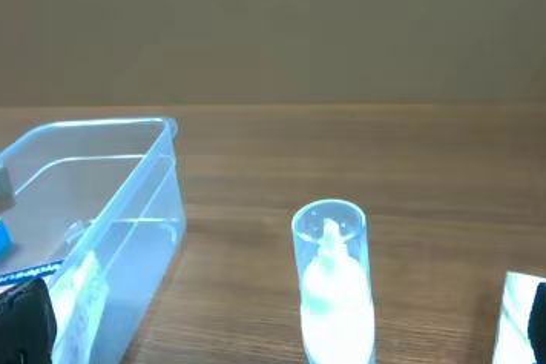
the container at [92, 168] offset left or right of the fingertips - Left 183 mm.
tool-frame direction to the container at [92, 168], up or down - Down.
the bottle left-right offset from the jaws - Right 10 mm.
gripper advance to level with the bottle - 74 mm.
